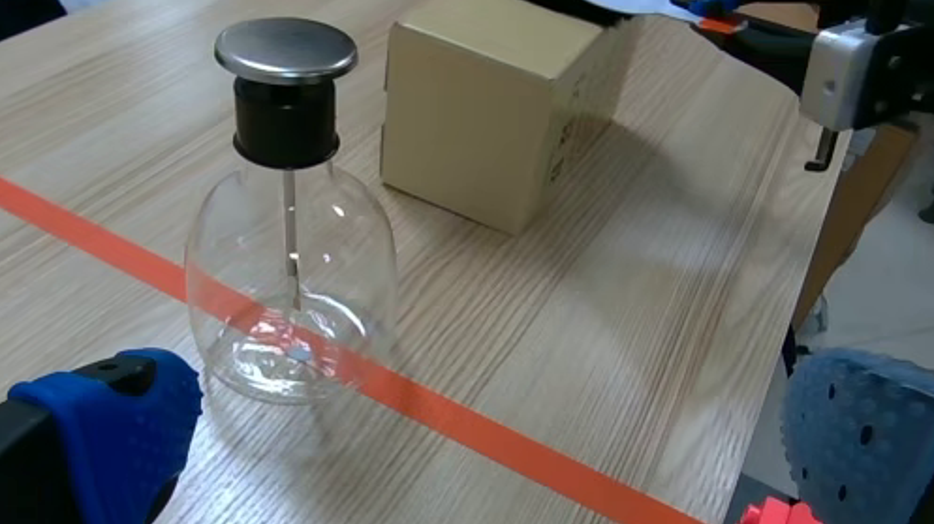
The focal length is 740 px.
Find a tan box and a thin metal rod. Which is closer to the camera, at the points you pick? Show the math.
Tan box: at (500, 83), depth ≈ 38.3 cm
Thin metal rod: at (288, 175), depth ≈ 27.8 cm
Comparison: 27.8 < 38.3
Closer: thin metal rod
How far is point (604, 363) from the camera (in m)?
0.378
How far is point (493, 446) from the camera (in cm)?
33.8
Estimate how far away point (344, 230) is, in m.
0.301
